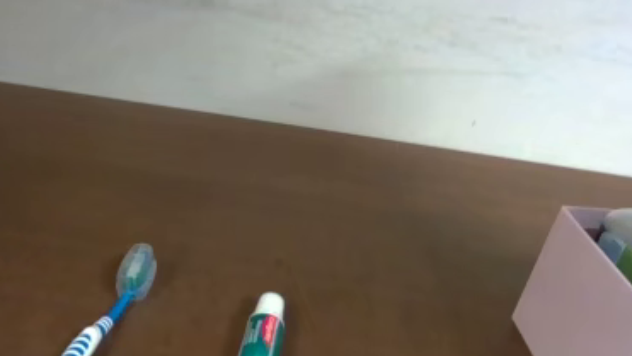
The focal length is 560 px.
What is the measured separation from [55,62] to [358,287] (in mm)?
444

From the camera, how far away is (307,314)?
359mm

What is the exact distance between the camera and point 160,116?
0.60 metres

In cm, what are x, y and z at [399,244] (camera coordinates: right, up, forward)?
(6.7, -5.4, 44.8)

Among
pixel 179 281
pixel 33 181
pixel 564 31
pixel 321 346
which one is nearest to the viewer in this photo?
pixel 321 346

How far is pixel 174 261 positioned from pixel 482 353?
21.6 centimetres

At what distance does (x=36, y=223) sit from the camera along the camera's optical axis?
40.0 centimetres

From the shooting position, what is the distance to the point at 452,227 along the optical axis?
48.5 centimetres

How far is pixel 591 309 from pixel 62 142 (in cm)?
46.1

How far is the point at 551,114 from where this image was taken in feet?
1.99

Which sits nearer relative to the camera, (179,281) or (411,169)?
(179,281)

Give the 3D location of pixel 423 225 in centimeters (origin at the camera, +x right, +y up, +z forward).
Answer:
(9.1, -4.1, 47.8)

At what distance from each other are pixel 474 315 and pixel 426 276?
0.155 feet

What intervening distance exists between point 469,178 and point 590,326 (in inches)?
11.34

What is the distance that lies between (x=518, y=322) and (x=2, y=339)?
325mm

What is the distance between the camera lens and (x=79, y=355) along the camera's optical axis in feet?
0.93

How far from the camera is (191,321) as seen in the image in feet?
1.10

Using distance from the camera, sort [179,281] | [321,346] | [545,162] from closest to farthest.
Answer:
[321,346] < [179,281] < [545,162]

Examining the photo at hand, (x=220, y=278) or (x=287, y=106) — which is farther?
(x=287, y=106)

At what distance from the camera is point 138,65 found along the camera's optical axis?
610 millimetres

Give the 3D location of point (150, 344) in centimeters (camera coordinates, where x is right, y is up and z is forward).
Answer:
(-9.7, -9.8, 31.5)

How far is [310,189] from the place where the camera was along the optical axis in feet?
1.67

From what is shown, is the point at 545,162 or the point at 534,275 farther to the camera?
the point at 545,162
